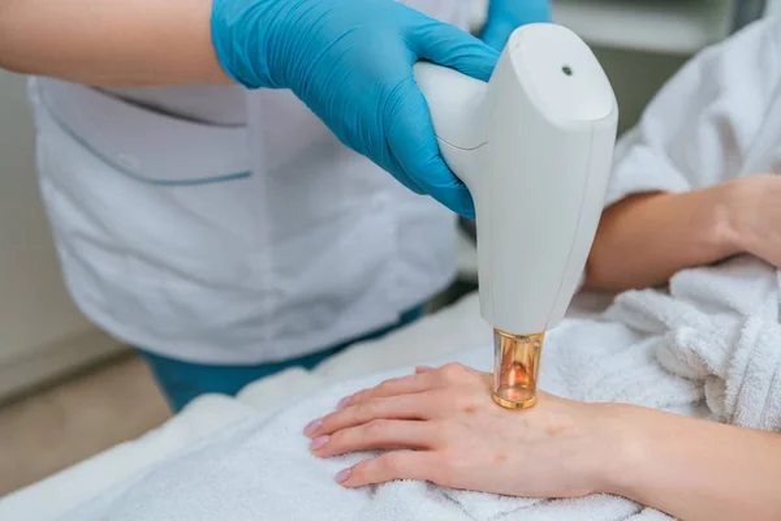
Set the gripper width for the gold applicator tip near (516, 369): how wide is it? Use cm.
2.7
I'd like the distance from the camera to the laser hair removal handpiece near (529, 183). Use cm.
61.7
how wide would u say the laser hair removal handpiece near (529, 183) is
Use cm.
7.7
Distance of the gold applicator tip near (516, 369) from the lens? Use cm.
72.4
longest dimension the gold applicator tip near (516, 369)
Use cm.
4.3
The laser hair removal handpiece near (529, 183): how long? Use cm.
19.4
